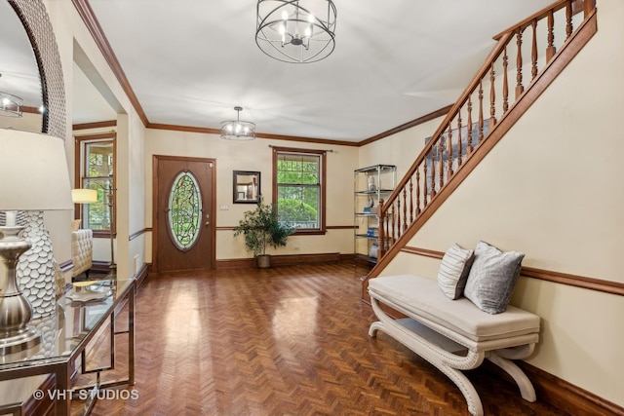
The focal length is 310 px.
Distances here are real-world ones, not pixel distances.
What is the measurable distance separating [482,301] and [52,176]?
7.78ft

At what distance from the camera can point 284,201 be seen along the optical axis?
6.64 metres

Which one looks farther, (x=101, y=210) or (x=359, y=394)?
(x=101, y=210)

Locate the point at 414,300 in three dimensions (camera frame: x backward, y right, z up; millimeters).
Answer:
(-2338, 769, -693)

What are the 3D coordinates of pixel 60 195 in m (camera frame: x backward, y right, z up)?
(-1.20, -0.96, 0.05)

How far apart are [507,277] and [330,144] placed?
5295mm

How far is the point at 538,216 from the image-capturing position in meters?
2.11

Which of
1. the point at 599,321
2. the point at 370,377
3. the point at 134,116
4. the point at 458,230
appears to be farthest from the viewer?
the point at 134,116

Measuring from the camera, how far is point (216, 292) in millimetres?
4375

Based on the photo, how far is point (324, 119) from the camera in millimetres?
5363

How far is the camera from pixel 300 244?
6.68m

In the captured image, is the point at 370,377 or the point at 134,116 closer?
the point at 370,377

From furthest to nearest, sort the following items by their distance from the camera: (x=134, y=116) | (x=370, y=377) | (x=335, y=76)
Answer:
(x=134, y=116) > (x=335, y=76) > (x=370, y=377)

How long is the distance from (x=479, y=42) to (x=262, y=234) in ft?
15.3

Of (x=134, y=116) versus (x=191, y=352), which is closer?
(x=191, y=352)

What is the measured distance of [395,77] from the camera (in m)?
3.66

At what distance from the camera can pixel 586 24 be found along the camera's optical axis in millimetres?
1907

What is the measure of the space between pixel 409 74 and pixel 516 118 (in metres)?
1.59

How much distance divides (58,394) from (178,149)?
535cm

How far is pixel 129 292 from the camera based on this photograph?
2072 mm

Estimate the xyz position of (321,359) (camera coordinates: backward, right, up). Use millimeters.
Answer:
(-2498, 74, -1208)

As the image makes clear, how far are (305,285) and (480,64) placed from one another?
363cm

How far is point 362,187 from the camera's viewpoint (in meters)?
7.02
